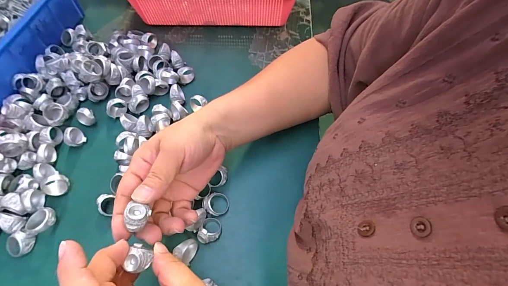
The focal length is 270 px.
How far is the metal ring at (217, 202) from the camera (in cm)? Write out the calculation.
Edges: (202, 204), (229, 204)
Actual size ≈ 3.1 cm
Size in the image = 229 − 202 = 27 px
Depth = focal length × actual size ÷ size in the image = 270 × 3.1 ÷ 27 = 31.0 cm
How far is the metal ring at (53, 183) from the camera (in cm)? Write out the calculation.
Edges: (39, 185), (70, 185)
Actual size ≈ 3.5 cm
Size in the image = 70 − 39 = 31 px
Depth = focal length × actual size ÷ size in the image = 270 × 3.5 ÷ 31 = 30.5 cm
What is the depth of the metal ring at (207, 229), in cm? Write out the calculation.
Edges: (209, 217), (209, 243)
Actual size ≈ 2.8 cm
Size in the image = 243 − 217 = 26 px
Depth = focal length × actual size ÷ size in the image = 270 × 2.8 ÷ 26 = 29.1 cm
